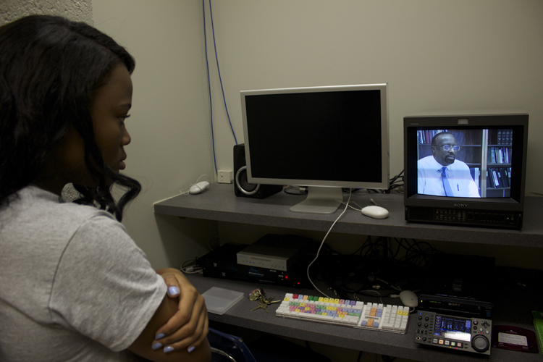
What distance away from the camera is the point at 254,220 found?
4.89 feet

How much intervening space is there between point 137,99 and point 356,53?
0.98 m

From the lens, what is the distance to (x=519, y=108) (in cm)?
136

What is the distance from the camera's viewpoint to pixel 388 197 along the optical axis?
5.33 ft

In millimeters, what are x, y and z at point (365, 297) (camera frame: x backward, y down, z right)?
(-1498, 458, 369)

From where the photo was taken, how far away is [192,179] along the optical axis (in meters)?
1.99

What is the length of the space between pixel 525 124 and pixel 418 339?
2.32ft

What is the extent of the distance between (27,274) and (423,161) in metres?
1.13

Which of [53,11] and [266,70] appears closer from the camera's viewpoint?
[53,11]

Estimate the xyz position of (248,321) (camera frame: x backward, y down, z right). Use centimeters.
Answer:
(-139, 51, -8)

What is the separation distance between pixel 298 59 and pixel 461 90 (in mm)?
735

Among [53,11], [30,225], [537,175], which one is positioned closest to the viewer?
[30,225]

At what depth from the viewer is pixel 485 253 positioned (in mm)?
1611

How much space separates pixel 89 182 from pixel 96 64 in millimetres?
220

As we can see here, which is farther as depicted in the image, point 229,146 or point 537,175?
point 229,146

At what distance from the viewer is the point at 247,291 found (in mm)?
1604

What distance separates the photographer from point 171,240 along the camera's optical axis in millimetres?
1885

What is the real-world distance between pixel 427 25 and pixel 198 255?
157cm

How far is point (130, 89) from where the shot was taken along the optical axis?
0.76 metres

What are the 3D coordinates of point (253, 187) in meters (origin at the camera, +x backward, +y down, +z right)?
(-1.71, 0.03, -0.08)

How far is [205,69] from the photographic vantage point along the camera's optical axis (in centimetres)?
205

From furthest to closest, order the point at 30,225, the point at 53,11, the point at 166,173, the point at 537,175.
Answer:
1. the point at 166,173
2. the point at 537,175
3. the point at 53,11
4. the point at 30,225

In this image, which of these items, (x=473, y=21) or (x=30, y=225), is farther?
(x=473, y=21)
